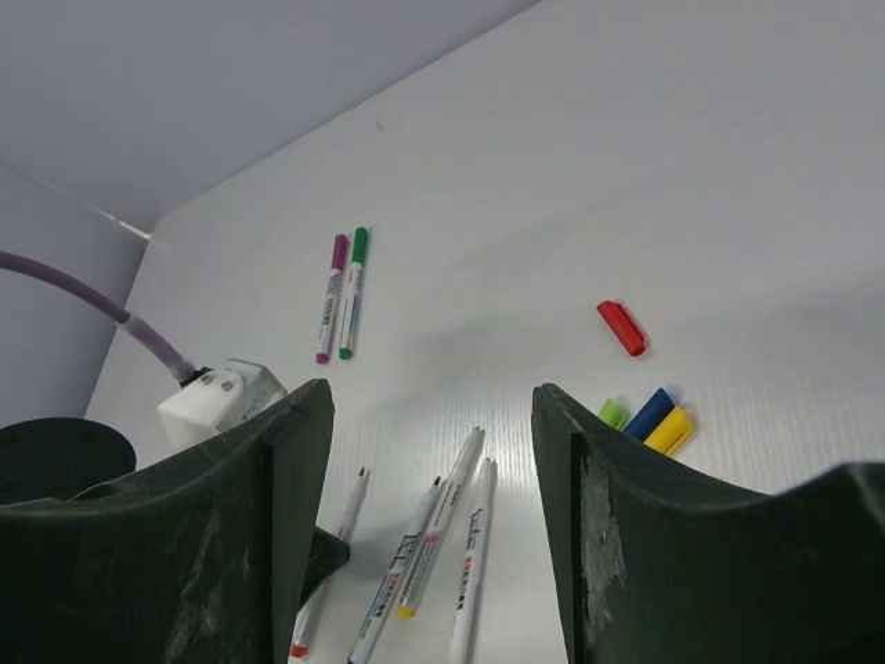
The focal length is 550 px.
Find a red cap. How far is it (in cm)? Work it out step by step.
Position in the image: (613, 311)
Opposite edges: (605, 301), (642, 352)
Apparent size = √((642 − 605)² + (352 − 301)²) = 63 px
True size ≈ 4.1 cm
Depth = focal length × true size ÷ apparent size = 550 × 4.1 ÷ 63 = 35.8 cm
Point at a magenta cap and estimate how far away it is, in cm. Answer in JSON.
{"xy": [339, 255], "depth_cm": 54.6}
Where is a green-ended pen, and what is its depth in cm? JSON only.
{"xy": [361, 238], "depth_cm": 53.5}
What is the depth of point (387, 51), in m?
0.613
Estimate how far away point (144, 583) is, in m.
0.061
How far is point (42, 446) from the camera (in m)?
0.216
